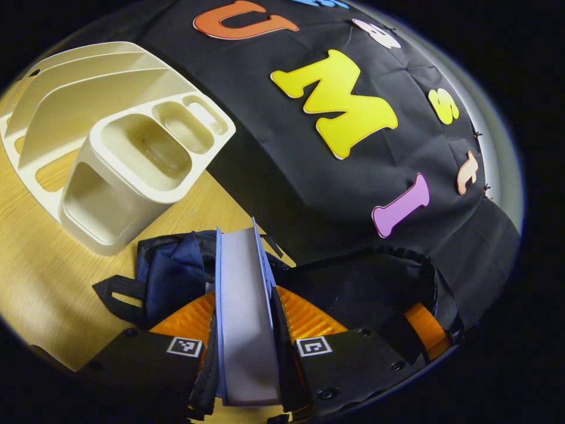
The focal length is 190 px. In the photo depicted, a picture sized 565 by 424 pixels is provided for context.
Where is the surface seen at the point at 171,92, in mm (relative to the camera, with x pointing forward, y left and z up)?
(196, 161, 218)

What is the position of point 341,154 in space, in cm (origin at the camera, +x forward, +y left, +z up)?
(49.6, -17.4, 18.4)

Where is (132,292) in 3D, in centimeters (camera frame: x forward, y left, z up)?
(13.0, 15.3, -9.9)

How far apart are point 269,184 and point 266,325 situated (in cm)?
46.2

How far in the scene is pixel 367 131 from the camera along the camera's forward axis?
46.3 cm

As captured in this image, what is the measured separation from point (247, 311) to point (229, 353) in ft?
0.117

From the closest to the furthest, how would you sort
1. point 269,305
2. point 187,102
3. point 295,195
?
1. point 269,305
2. point 187,102
3. point 295,195

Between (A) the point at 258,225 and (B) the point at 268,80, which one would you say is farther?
(A) the point at 258,225

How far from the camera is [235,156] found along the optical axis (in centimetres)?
46.8

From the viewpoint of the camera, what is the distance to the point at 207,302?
10.9cm

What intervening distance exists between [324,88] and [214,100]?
0.979ft

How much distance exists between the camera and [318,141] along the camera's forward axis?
47.3 centimetres

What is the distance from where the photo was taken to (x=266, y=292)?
117mm

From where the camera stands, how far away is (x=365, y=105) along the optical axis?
0.422 m

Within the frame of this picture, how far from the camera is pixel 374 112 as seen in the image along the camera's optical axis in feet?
1.420

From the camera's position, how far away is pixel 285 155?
48.1 centimetres

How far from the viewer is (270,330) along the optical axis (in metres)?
0.092

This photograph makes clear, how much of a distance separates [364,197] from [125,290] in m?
0.645

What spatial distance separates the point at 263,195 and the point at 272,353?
49.5cm

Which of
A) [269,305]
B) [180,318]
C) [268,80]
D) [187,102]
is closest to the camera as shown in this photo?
[180,318]

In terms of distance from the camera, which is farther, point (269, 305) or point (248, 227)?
point (248, 227)

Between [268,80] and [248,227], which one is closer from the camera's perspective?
[268,80]

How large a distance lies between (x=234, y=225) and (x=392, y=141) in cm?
57.2
